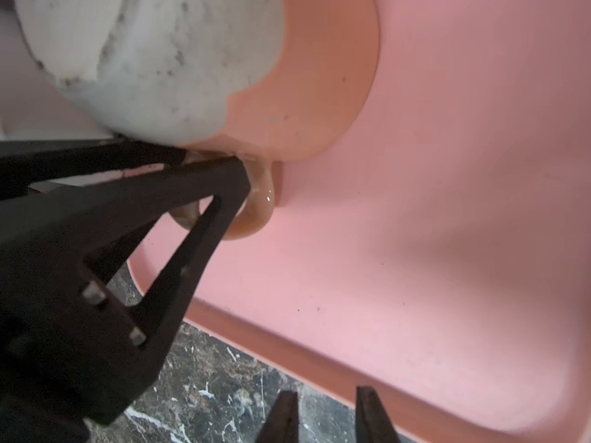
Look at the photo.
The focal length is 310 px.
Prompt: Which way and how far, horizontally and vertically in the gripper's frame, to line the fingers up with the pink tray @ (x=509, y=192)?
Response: 6.9 centimeters right and 4.7 centimeters up.

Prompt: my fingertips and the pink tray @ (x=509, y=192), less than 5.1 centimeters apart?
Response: Nope.

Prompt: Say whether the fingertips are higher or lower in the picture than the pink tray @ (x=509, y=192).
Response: Lower.

